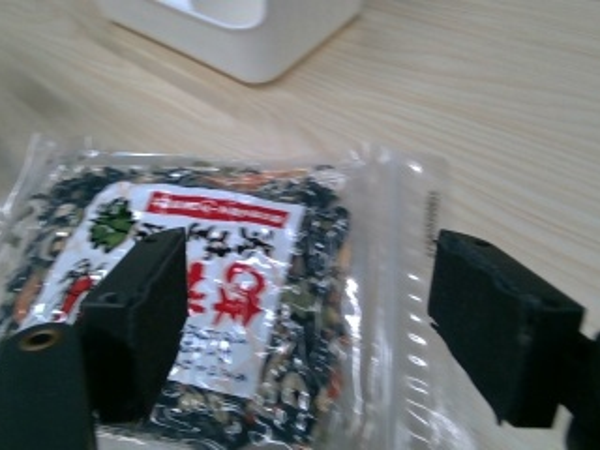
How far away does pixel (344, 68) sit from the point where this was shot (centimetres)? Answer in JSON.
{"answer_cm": 29.6}
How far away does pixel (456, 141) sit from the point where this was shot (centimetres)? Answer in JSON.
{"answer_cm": 24.6}
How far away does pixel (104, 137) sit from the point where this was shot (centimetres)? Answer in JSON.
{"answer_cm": 27.7}
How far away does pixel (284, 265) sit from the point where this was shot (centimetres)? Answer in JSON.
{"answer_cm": 18.9}
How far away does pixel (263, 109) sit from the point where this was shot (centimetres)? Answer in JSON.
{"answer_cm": 27.8}
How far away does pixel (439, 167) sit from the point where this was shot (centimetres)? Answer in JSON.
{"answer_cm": 23.5}
